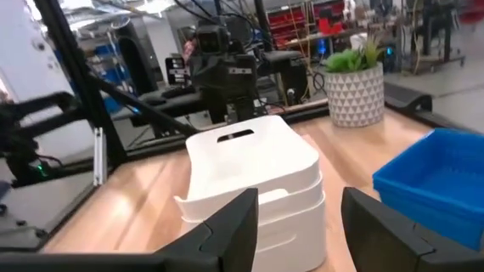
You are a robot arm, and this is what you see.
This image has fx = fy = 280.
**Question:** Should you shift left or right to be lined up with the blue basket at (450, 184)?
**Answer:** Right

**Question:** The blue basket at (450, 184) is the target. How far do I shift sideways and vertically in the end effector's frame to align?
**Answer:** Right: 230 mm, then down: 112 mm

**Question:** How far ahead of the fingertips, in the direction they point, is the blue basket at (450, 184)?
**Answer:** 231 mm

